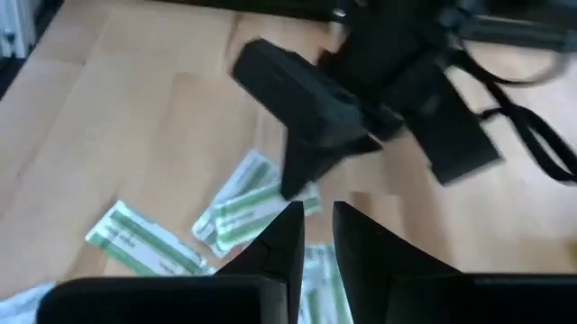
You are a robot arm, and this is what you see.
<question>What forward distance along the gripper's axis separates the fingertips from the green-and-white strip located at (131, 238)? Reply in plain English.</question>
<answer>The forward distance from the fingertips along the tool axis to the green-and-white strip located at (131, 238) is 8 centimetres.</answer>
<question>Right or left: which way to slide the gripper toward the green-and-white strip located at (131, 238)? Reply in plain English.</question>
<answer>In the photo, the green-and-white strip located at (131, 238) is found to the left of the gripper.</answer>
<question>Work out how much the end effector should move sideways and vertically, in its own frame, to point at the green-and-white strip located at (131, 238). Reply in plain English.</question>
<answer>The in-plane displacement from the gripper axis to the green-and-white strip located at (131, 238) amounts to 13 centimetres left and 7 centimetres down.</answer>
